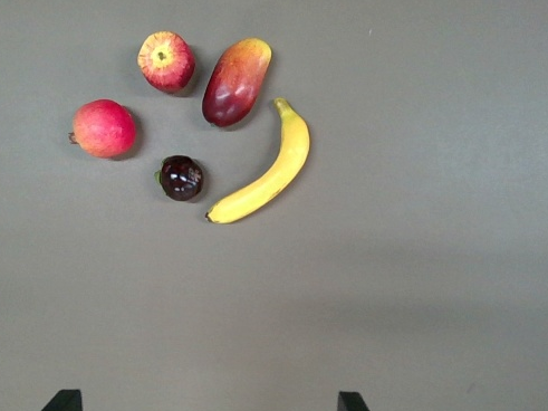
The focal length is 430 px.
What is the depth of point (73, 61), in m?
0.602
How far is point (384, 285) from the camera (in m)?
0.623
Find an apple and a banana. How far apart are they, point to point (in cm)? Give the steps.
Apple: pixel (167, 61), depth ≈ 53.6 cm
Banana: pixel (247, 200), depth ≈ 57.9 cm
Offset in the image plane ≈ 19.5 cm
Depth offset = 57.9 - 53.6 = 4.3 cm
Total distance = √(offset in the image plane² + depth offset²) = √(19.5² + 4.3²) = 20.0 cm
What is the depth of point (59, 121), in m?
0.616
